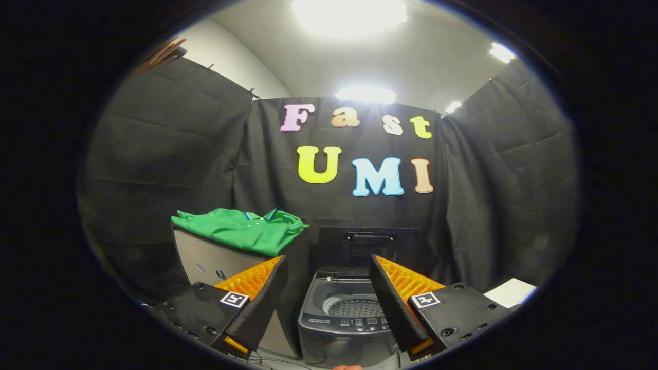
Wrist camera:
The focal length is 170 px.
<question>hey which is further back, the spot at (404, 195) or the spot at (332, 67)
A) the spot at (404, 195)
B) the spot at (332, 67)</question>
<answer>B</answer>
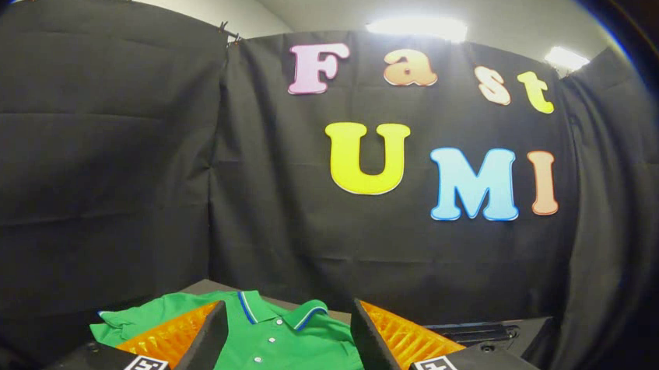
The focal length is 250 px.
<question>hey which is further back, the spot at (303, 52) or the spot at (512, 235)
A) the spot at (303, 52)
B) the spot at (512, 235)</question>
<answer>A</answer>
